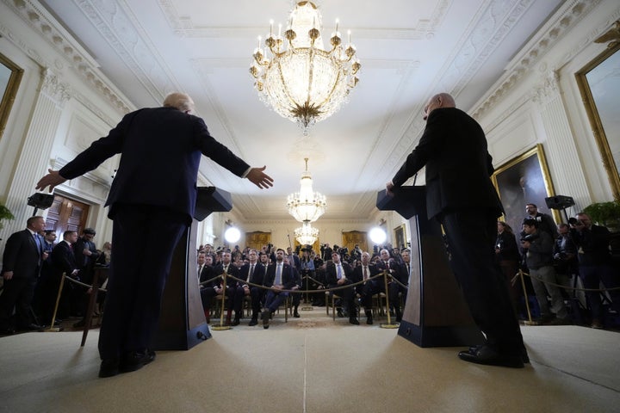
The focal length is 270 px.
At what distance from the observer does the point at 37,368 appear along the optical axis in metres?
1.21

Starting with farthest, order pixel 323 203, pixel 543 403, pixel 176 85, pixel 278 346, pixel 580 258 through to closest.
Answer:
pixel 323 203 → pixel 176 85 → pixel 580 258 → pixel 278 346 → pixel 543 403

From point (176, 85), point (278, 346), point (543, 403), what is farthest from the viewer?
point (176, 85)

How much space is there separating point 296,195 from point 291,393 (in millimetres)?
9210

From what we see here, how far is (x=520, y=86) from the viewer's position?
5.23 metres

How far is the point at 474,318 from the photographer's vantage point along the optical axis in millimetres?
1370

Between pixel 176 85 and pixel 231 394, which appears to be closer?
pixel 231 394

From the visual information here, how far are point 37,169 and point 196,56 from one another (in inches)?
123

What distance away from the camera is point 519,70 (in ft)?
16.4

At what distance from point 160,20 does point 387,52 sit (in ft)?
12.5

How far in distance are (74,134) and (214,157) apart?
17.1 feet

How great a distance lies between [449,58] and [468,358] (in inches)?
212

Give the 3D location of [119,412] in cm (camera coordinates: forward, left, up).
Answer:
(77, 55, -60)

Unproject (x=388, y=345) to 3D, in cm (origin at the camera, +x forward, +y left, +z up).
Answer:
(163, -48, -85)

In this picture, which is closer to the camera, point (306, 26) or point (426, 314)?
point (426, 314)

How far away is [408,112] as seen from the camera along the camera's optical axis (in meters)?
6.49

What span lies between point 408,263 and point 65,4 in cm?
729

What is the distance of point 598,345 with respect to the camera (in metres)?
1.62

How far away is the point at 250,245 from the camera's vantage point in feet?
52.5

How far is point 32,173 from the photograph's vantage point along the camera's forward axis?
4.02 metres

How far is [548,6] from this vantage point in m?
3.97

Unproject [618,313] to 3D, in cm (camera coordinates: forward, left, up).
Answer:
(312, -359, -125)
